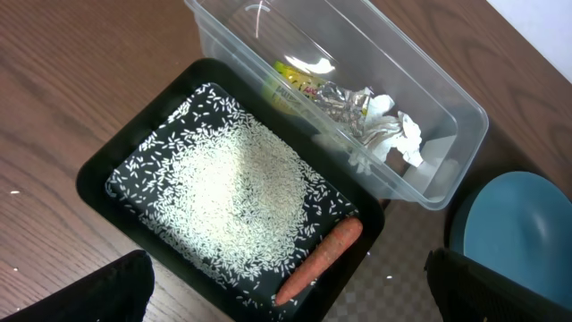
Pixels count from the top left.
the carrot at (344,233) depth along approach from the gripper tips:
7.2 inches.
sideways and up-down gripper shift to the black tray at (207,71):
3.5 inches left, 0.8 inches up.
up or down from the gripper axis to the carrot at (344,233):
Down.
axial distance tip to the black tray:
10.3 inches.
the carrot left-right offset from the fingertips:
2.5 inches right.
